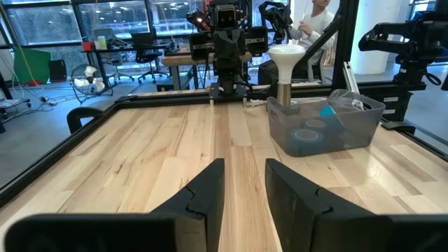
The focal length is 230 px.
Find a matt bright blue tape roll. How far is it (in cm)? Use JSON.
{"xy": [305, 144], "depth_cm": 41.6}
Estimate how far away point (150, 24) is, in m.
4.033
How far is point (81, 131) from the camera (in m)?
0.561
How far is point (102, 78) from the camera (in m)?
4.026
